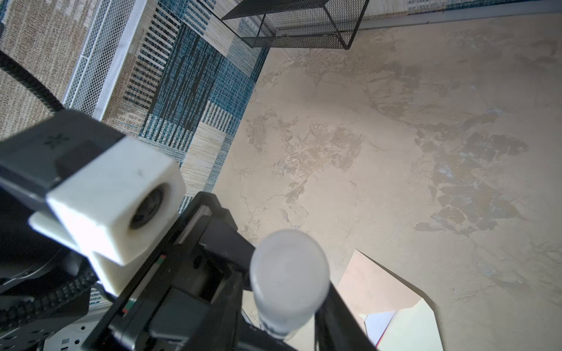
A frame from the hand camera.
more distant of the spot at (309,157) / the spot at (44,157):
spot at (309,157)
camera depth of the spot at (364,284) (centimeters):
34.7
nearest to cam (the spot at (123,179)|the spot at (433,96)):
spot at (123,179)
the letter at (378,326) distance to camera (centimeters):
32.2
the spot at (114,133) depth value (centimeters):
7.1
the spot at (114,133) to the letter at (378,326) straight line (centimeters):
41.7
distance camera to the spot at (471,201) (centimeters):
28.6
